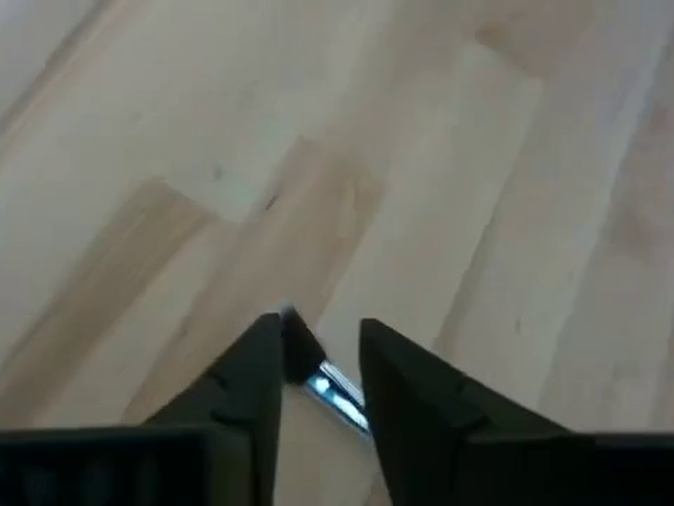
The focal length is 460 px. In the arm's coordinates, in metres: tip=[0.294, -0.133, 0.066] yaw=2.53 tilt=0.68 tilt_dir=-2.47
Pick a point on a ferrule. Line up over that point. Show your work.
Ferrule: pixel (333, 394)
Spot straight below the gripper: (275, 357)
Gap right in the image ≈ 0.020 m
Gap up in the image ≈ -0.013 m
Image right, in the arm's axes = (cos(yaw), sin(yaw)) = (cos(2.53), sin(2.53)) = (-0.819, 0.574)
Image up, in the arm's axes = (-sin(yaw), cos(yaw)) = (-0.574, -0.819)
Move = gap right × image right + gap up × image up = 0.020 × (-0.819, 0.574) + (-0.013) × (-0.574, -0.819) = (-0.009, 0.022) m
Goal = tip + move = (0.294, -0.133) + (-0.009, 0.022) = (0.285, -0.111) m
Distance to move = √((-0.009)² + 0.022²) = 0.024 m
Lined up before the move (within 0.02 m)? 0.024 ≥ 0.02, so no
